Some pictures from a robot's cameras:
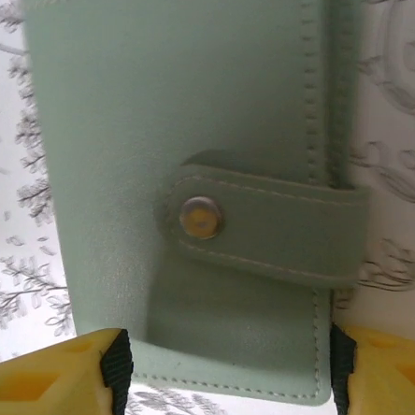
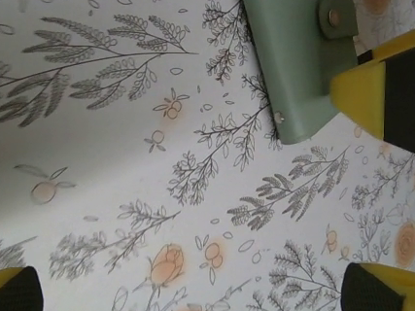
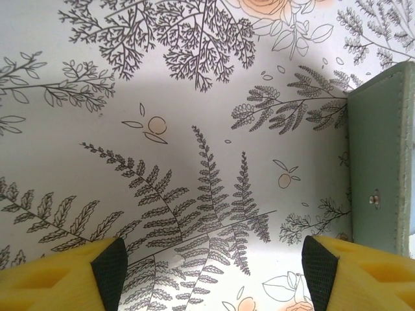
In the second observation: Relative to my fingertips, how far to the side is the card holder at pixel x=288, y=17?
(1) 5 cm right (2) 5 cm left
(1)
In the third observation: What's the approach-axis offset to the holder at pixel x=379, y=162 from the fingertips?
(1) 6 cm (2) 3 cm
(2)
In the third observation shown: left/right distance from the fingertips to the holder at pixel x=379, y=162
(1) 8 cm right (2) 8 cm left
(1)
